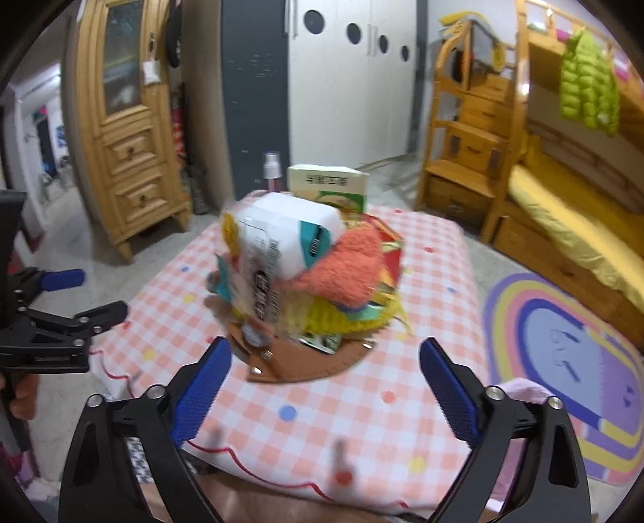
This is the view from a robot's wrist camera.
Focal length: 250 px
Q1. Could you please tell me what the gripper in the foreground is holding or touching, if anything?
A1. The gripper's jaws are open and don't appear to be holding anything.

Q2. i need the depth for the green-and-white box at (328, 186)
A2. Its depth is about 9.3 inches.

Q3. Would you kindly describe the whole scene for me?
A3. A black gripper with blue pads faces a table in a home, where a pile of mixed household items sits on a pink and white checked cloth. Behind it are a wooden cabinet with a glass door, white wardrobe doors with round dark circles, and a wooden bunk bed with yellow bedding. A colourful rainbow-patterned rug lies on the floor to the right.

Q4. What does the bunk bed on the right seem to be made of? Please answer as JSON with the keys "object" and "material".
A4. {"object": "bunk bed", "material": "wood"}

Q5. Tell me the distance from the camera to the spot at (310, 239).
A5. I'd estimate 5.9 inches.

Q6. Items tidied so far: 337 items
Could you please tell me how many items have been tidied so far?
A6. So far, 337 items have been tidied.

Q7. Is the spot at (444, 361) nearer than 2 inches to the camera or not?
A7. no

Q8. Depth estimate for the spot at (174, 421), please.
A8. Looks like 2.2 inches.

